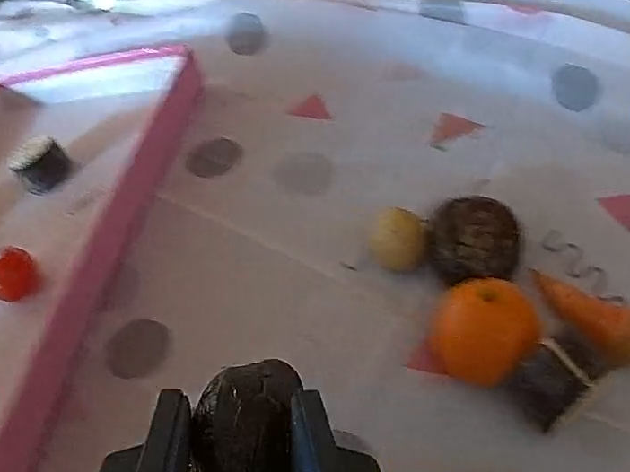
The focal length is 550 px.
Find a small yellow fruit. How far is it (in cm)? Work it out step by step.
Location: (396, 241)
Edge pixels: (398, 208), (398, 271)
Size in the image = 271 - 208 = 63 px
Actual size ~ 2.7 cm
Distance from the camera = focal length * actual size / size in the image = 550 * 2.7 / 63 = 23.6 cm
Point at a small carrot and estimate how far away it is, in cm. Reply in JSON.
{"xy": [616, 330], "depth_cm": 17.5}
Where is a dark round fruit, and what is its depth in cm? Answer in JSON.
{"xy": [476, 237], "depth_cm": 21.3}
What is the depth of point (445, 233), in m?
0.218
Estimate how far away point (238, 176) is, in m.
0.296
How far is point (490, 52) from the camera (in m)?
0.291
